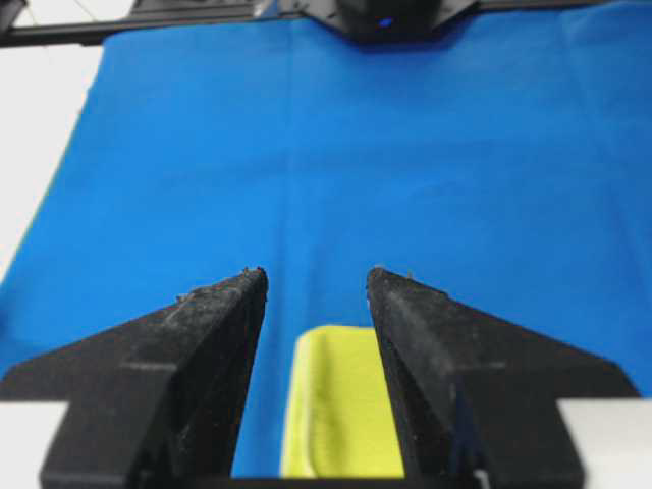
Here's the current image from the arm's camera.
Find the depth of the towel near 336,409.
approximately 44.0 cm
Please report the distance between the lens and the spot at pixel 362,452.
approximately 42.3 cm
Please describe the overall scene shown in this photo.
A large blue cloth with visible creases covers most of the surface in view. Two black gripper fingers extend from the bottom of the photo, and a yellow, fabric-like item lies between them. White areas are visible at the left and lower right, and a dark strip runs along the top.
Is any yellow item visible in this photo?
Yes, one is visible.
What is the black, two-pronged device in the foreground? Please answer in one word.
Gripper
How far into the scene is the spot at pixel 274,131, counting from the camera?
approximately 64.1 cm
